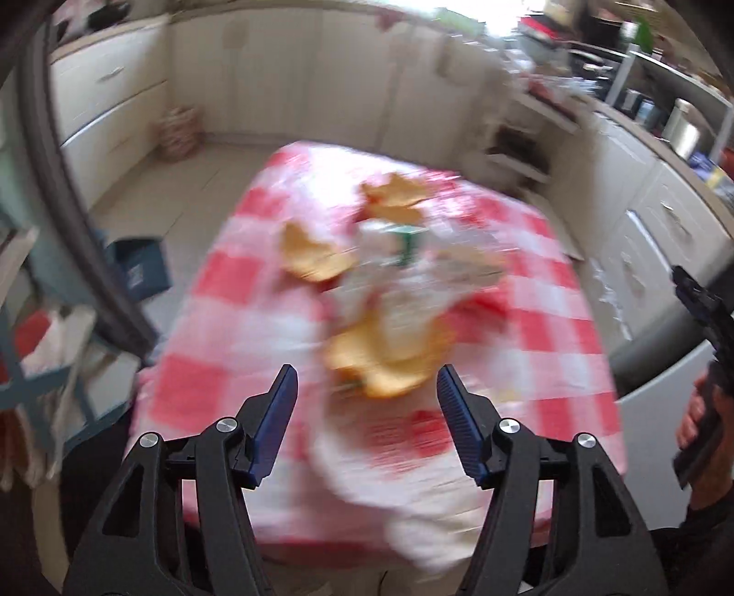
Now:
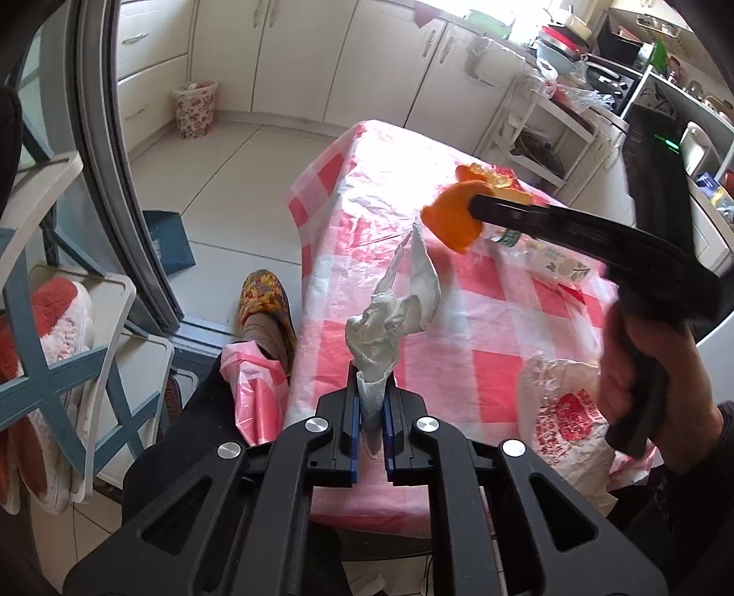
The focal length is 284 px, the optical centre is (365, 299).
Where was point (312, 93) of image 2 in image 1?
[286, 109]
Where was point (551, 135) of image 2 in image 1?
[535, 129]
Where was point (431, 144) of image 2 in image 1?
[354, 159]
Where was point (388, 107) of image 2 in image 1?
[360, 117]
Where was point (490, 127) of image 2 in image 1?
[465, 128]
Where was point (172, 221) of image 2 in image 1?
[152, 247]
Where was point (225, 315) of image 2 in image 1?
hidden
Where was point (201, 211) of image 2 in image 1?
[185, 233]
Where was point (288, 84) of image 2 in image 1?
[263, 103]
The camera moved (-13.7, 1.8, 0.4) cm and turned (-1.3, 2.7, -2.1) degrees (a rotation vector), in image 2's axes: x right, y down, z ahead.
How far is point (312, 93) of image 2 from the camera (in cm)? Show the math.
In image 1: (286, 109)
Lens distortion: too large to triangulate
Estimated depth: about 101.1 cm
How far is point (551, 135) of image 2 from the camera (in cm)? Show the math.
In image 1: (535, 129)
Lens distortion: too large to triangulate
Estimated depth: about 98.6 cm
